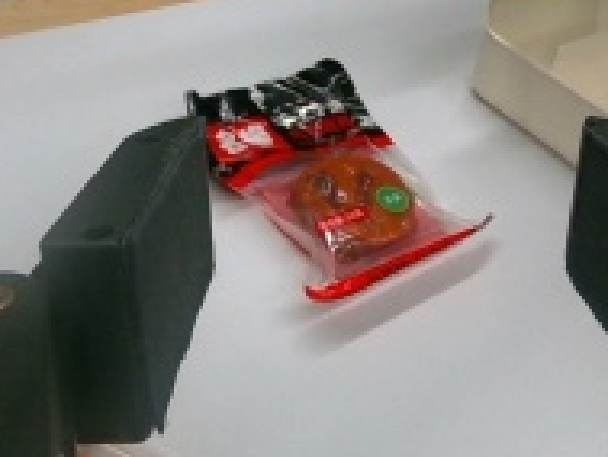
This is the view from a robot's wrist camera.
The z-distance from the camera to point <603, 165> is 9.6cm.
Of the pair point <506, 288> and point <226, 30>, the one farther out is point <226, 30>.
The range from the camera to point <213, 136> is 36.5cm.
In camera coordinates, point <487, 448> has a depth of 28.1cm.
